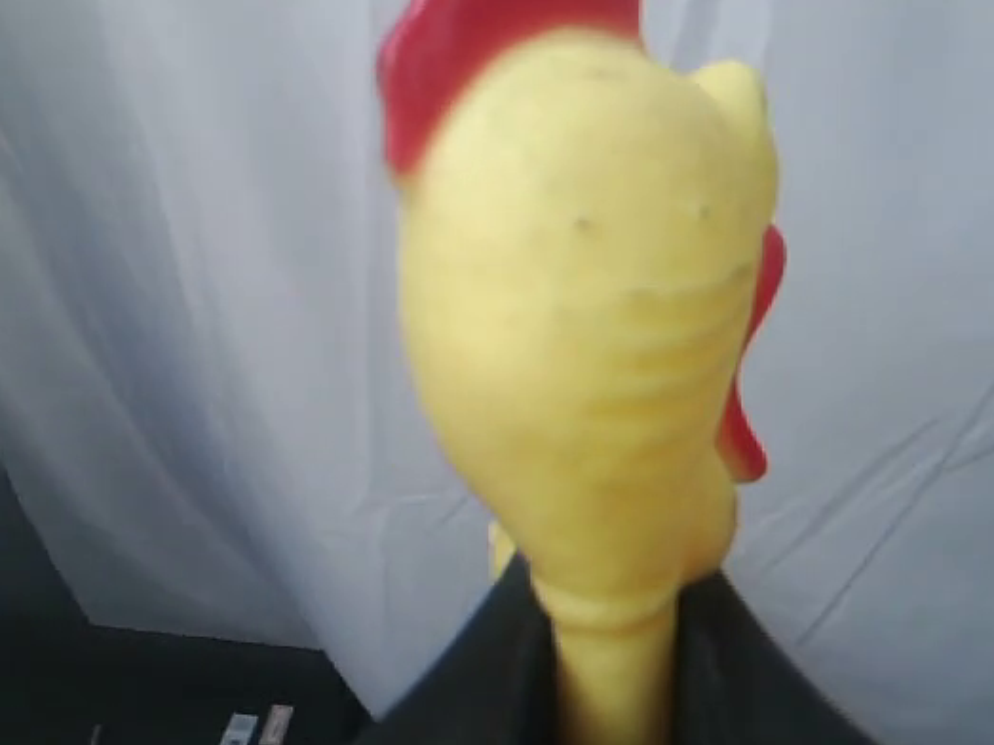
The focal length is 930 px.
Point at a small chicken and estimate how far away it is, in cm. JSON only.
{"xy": [593, 255], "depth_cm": 8.4}
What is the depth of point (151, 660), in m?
0.72
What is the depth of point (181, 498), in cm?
62.1
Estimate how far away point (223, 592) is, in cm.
69.4
